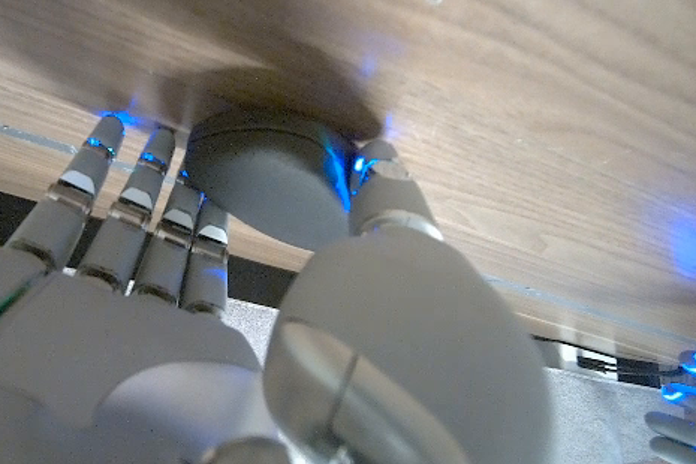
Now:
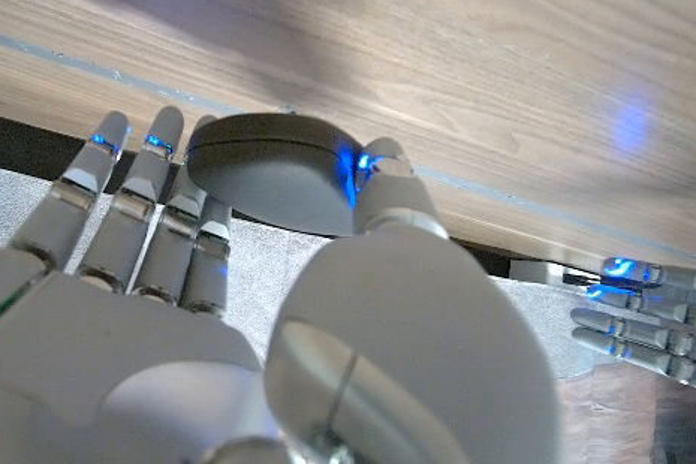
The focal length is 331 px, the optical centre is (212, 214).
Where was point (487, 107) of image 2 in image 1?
[514, 207]
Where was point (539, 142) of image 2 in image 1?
[572, 245]
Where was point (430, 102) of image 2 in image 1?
[444, 199]
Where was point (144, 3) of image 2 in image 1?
[89, 79]
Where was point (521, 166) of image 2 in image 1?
[545, 264]
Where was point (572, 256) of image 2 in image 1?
[584, 339]
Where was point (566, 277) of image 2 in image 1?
[581, 361]
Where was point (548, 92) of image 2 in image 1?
[597, 198]
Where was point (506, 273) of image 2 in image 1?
hidden
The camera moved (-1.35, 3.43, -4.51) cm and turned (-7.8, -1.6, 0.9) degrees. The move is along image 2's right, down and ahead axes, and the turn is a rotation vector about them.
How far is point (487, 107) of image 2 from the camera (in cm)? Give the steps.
In image 1: (514, 207)
Lens distortion: small, but non-square pixels can throw off triangulation
Depth by eye ~ 20.9 cm
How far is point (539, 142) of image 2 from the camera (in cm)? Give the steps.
In image 1: (572, 245)
Lens distortion: small
Without the rotation = (572, 245) rotated by (7.8, 1.6, -0.9) degrees = (592, 194)
Disparity in x = 592 - 539 = 53 px
Pixels from centre = 592 - 212 = 380 px
Depth = (focal length * move right - pixels from centre * move ahead) / disparity = (331 * (-1.35) - 380 * (-4.51)) / 53 = (-446.85 - (-1713.8)) / 53 = 1266.95 / 53 = 23.9 cm
